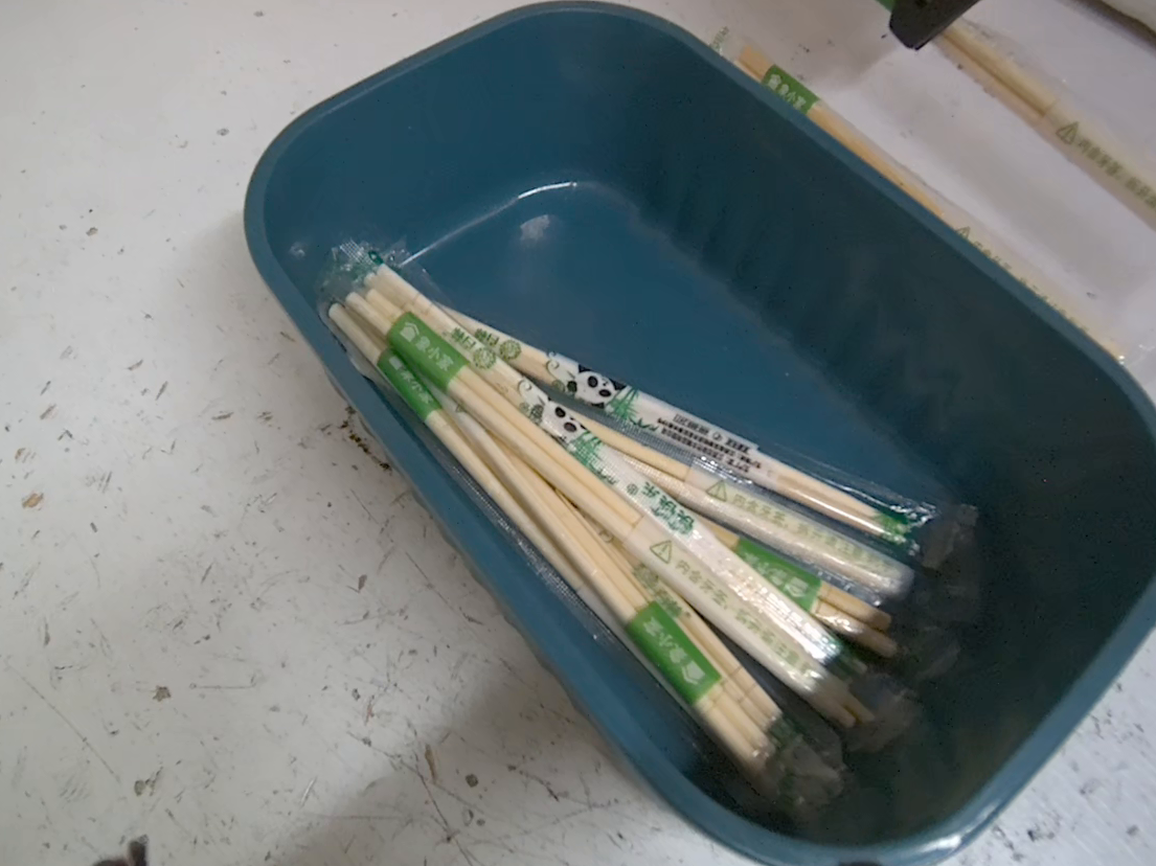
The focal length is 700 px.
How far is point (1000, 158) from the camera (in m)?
0.312
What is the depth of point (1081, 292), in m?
0.279
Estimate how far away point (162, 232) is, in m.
0.283
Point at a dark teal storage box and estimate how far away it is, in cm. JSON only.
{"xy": [620, 204], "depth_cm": 29.6}
